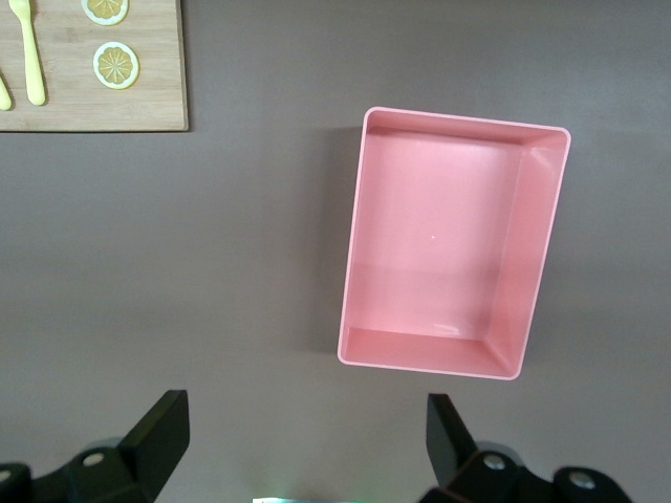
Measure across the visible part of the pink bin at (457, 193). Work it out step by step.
True size ≈ 25.6 cm
Opposite edges: (352, 234), (544, 256)
Size in the image = √((544 - 352)² + (256 - 234)²) = 193 px
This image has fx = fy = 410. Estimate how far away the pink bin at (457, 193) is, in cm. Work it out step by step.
Distance = focal length · true size / size in the image = 410 · 25.6 / 193 = 54.4 cm
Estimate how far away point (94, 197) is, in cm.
59.1
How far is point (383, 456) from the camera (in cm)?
67.1
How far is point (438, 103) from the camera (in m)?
0.56
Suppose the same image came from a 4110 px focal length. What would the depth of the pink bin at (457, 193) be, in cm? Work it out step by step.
Distance = focal length · true size / size in the image = 4110 · 25.6 / 193 = 545.2 cm
